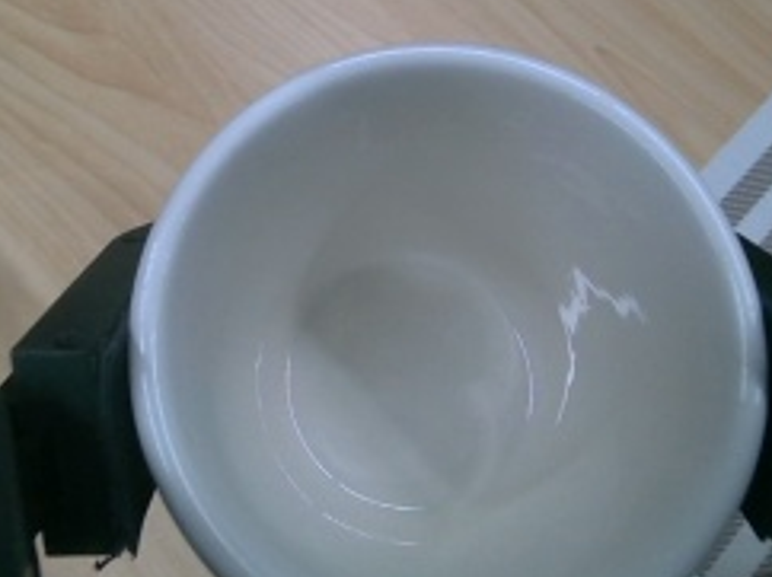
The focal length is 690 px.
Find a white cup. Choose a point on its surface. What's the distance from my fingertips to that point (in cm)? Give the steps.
Where the fingertips would meet: at (416, 263), depth ~ 11.2 cm
White cup: at (451, 371), depth ~ 9.5 cm
Ahead = object depth - fingertip depth = 9.5 - 11.2 = -1.7 cm
Right of the fingertips ~ 0.3 cm
Down from the fingertips ~ 1.4 cm
Distance = sqrt(ahead**2 + right**2 + down**2) = sqrt((-1.7)**2 + 0.3**2 + 1.4**2) = 2.2 cm
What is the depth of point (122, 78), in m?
0.294
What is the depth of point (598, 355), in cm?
8.7
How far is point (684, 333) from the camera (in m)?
0.077
